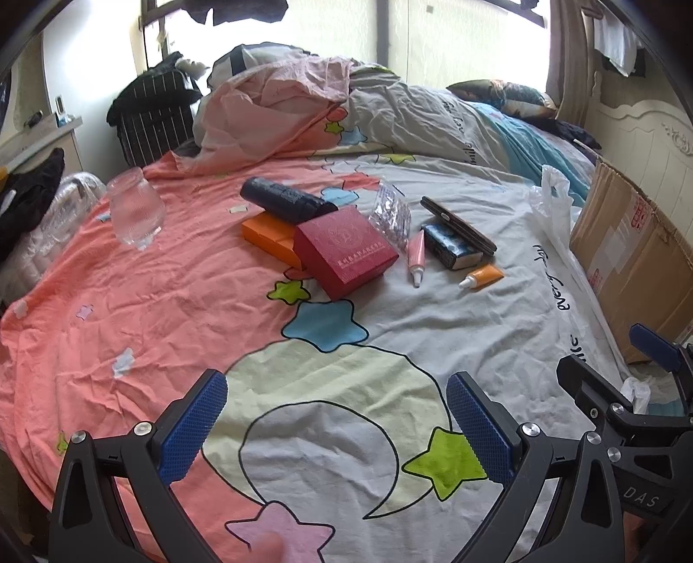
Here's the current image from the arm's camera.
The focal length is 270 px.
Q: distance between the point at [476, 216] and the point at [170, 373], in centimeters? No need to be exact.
42 cm

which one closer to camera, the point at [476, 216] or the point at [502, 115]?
the point at [476, 216]

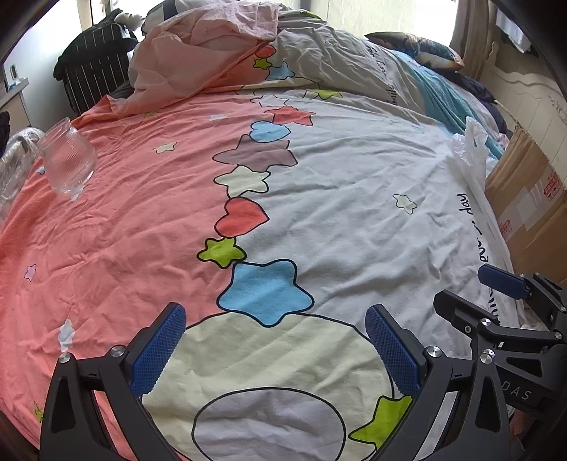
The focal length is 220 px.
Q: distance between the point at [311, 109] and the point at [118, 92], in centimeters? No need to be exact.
56 cm

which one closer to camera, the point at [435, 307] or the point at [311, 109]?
the point at [435, 307]

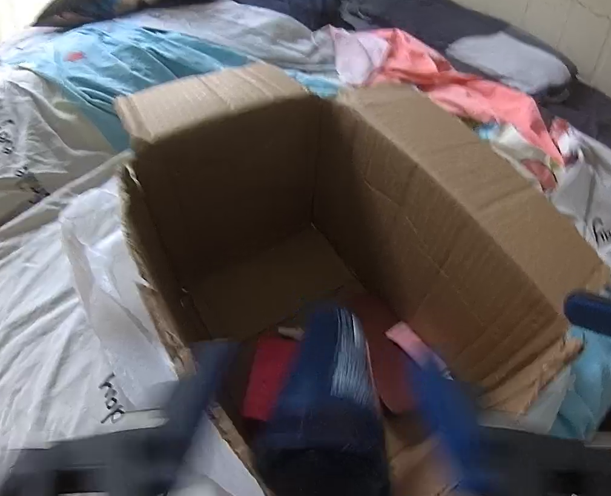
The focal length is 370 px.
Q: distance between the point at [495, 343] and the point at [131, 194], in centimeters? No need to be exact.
25 cm

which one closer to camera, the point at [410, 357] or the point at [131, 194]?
the point at [131, 194]

